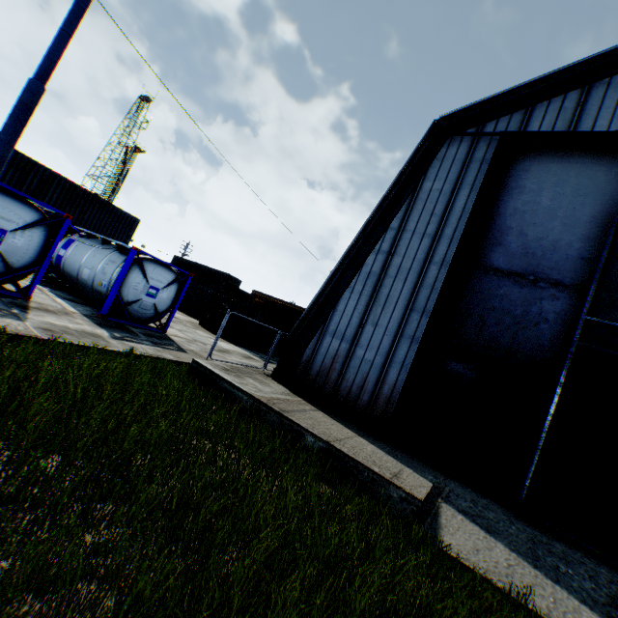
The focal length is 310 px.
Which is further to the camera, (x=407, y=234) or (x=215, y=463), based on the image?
(x=407, y=234)

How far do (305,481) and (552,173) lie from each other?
450 inches

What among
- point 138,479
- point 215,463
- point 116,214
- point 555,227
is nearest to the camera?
point 138,479

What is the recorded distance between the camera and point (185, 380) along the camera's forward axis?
8516 millimetres

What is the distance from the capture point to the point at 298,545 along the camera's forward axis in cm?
354

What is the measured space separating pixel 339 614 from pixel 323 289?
9.21 meters

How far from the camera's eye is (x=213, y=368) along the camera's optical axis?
8.96 meters

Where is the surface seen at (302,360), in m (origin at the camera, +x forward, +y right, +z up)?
(11.32, -0.23, -1.89)

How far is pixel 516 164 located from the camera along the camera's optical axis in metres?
10.3

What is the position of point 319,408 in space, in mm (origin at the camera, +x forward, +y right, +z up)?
(9555, 314, -3090)

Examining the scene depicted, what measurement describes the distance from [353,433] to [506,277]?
6578mm

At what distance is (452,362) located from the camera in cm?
950

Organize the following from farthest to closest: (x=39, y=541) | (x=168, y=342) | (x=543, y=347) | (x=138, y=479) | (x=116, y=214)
(x=116, y=214) > (x=168, y=342) > (x=543, y=347) > (x=138, y=479) > (x=39, y=541)

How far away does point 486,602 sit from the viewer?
4016 mm

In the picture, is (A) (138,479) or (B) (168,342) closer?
(A) (138,479)

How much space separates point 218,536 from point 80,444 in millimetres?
1844

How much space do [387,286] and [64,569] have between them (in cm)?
983

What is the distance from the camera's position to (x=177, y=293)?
14.4 meters

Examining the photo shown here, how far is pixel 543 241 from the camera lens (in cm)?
928

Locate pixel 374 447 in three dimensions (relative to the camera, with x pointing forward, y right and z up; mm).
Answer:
(7762, 1637, -3481)

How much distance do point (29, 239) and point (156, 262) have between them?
4222 millimetres

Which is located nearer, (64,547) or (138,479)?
(64,547)

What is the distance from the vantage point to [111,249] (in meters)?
13.5
